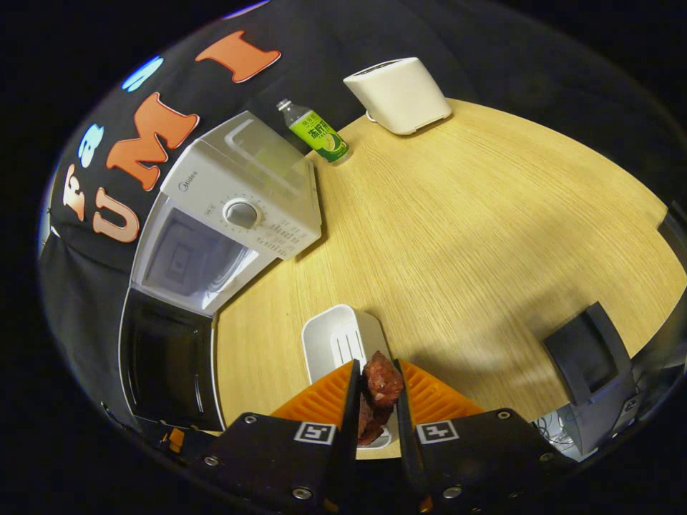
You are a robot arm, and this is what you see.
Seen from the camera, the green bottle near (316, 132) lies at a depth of 14.6 in.
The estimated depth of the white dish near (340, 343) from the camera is 8.7 in.
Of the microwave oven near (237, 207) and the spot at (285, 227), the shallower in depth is the microwave oven near (237, 207).
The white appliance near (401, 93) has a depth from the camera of 10.0 in.
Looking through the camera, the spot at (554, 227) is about 5.5 in away.
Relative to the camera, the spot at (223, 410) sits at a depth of 12.9 in.
